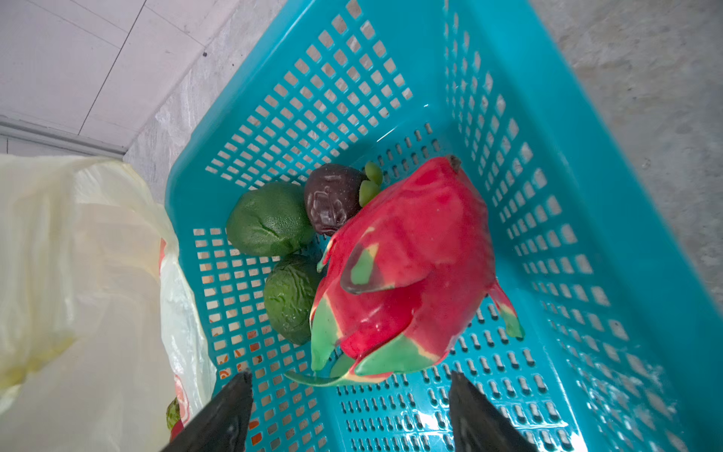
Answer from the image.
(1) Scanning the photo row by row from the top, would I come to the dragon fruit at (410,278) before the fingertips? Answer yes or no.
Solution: yes
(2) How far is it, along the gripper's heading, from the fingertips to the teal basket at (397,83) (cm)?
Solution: 14.6 cm
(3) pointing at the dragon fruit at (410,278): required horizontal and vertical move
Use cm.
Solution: 2.3 cm right, 2.7 cm up
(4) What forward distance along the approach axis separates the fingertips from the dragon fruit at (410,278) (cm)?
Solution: 2.3 cm
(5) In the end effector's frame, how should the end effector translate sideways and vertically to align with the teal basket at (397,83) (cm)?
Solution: 3.1 cm right, 9.7 cm up
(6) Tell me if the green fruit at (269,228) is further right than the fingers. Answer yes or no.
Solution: no
